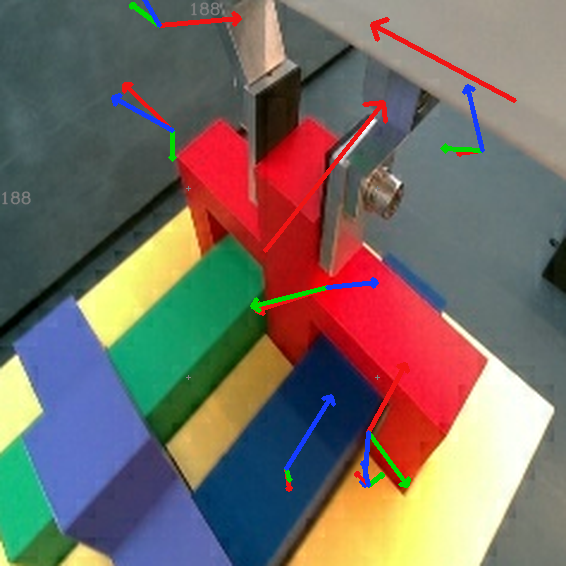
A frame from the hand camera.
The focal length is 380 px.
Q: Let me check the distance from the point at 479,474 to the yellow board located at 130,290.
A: 20.9 centimeters
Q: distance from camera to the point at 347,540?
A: 16.5 centimeters
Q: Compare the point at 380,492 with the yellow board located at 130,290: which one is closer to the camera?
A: the point at 380,492
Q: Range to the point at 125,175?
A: 32.8 centimeters
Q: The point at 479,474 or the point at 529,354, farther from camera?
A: the point at 529,354
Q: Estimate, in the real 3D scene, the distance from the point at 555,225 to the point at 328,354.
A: 25.5 centimeters
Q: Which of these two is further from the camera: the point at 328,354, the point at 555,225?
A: the point at 555,225
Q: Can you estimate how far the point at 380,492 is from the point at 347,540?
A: 2.3 centimeters
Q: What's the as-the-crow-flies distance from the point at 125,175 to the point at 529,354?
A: 33.7 centimeters
